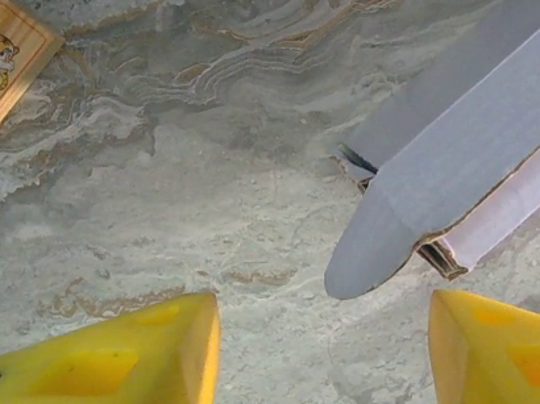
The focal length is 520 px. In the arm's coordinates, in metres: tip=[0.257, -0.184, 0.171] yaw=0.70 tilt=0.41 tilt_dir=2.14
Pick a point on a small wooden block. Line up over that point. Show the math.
Small wooden block: pixel (8, 49)
Where the gripper would land: (303, 185)
Offset right in the picture ≈ -0.128 m
Offset up in the picture ≈ 0.065 m
Picture right, in the arm's axes = (cos(yaw), sin(yaw)) = (cos(0.70), sin(0.70)) = (0.765, 0.644)
Picture up, in the arm's axes = (-sin(yaw), cos(yaw)) = (-0.644, 0.765)
Move = offset right · picture right + offset up · picture up = -0.128 · (0.765, 0.644) + 0.065 · (-0.644, 0.765) = (-0.140, -0.033) m
Target = tip + move = (0.257, -0.184) + (-0.140, -0.033) = (0.117, -0.217) m
Distance to move = √((-0.140)² + (-0.033)²) = 0.144 m
Lined up already (within 0.02 m)? 0.144 ≥ 0.02, so no
